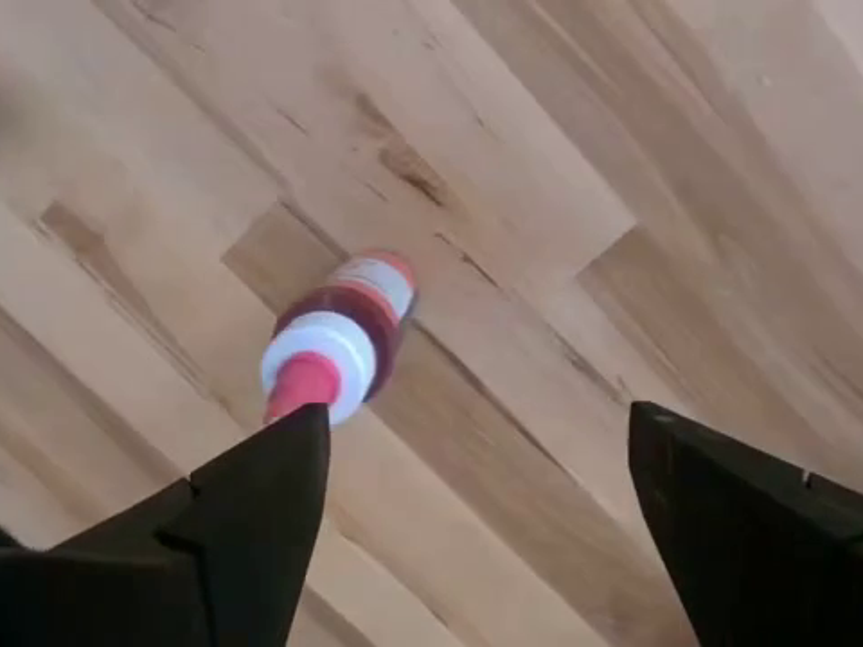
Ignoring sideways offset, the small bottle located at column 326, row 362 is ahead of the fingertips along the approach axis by 3.4 cm.
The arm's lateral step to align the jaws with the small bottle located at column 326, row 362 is 3.6 cm left.
